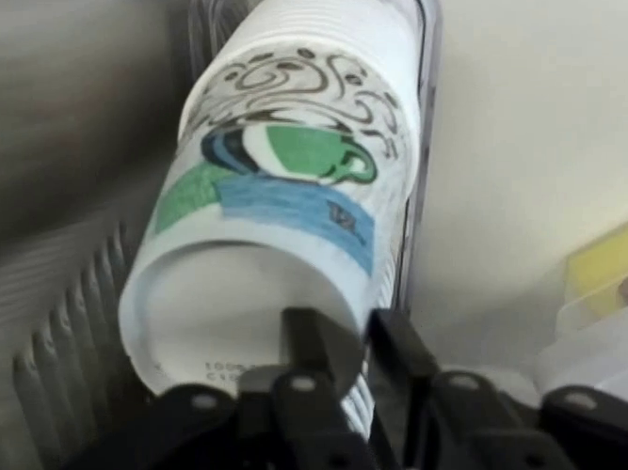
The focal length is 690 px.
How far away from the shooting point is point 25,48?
244 millimetres

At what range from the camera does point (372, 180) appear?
0.195m

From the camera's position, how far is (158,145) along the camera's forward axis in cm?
33.3

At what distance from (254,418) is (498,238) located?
1.212 feet

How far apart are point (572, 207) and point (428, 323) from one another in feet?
0.416

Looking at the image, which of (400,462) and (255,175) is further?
(255,175)

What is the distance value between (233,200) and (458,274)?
1.120 ft

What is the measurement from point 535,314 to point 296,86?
343 millimetres

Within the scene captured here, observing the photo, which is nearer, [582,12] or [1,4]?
[1,4]

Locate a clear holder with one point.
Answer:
[430,76]

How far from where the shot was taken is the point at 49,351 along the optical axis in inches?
8.95

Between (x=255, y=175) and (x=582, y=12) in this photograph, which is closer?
(x=255, y=175)

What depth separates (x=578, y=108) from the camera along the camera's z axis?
0.418m

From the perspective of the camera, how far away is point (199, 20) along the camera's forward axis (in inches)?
12.71

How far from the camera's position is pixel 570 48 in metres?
0.402

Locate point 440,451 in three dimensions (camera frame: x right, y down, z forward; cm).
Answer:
(2.3, 4.0, 12.8)

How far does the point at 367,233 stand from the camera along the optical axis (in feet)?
0.597

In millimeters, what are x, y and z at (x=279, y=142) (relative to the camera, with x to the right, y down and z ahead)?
(-10, -25, 186)
